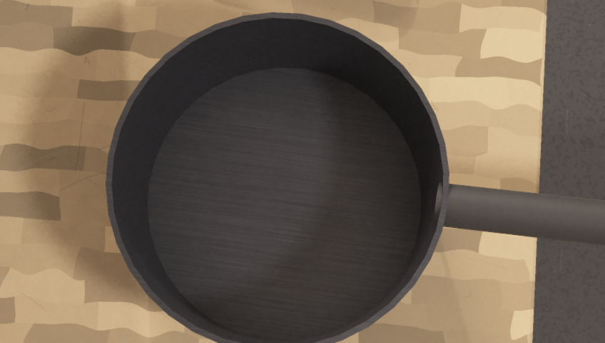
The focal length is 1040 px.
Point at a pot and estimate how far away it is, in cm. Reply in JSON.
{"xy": [295, 184], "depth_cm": 60.6}
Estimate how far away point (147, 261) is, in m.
0.56
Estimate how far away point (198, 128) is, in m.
0.61
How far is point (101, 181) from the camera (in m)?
0.61
